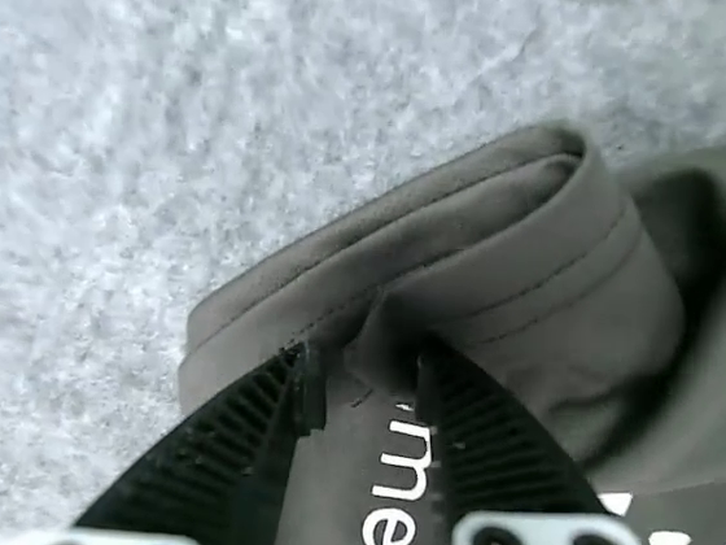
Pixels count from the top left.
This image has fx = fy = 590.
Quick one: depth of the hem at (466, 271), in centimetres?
11.8 cm

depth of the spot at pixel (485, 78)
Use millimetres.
109 mm

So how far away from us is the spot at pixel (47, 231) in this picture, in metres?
0.119 m

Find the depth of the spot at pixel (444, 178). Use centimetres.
11.6 cm

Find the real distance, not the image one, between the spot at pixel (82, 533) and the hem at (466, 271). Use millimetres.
78 mm

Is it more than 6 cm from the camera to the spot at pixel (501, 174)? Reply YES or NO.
YES

